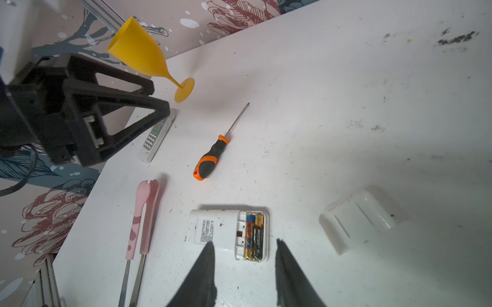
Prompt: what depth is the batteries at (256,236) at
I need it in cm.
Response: Depth: 20.0 centimeters.

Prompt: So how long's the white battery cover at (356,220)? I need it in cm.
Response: Approximately 5.6 centimeters.

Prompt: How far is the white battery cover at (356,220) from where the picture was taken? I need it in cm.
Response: Maybe 16.6 centimeters.

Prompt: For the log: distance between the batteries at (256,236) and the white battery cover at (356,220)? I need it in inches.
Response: It's about 4.1 inches.

